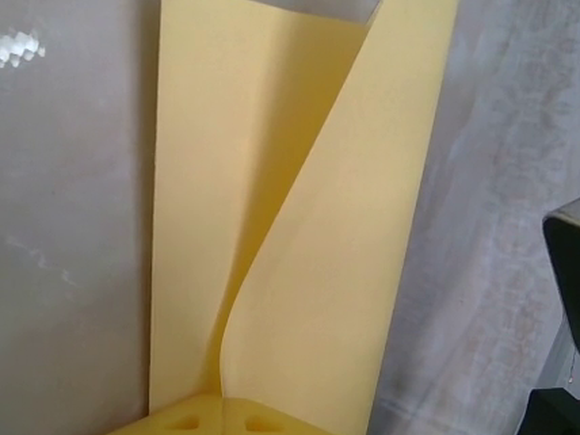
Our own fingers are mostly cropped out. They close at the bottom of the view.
With respect to the gripper tips, the lateral displacement of the paper at 296,117 is 1.3 cm to the right.
The camera is separated from the paper at 296,117 by 9.5 cm.
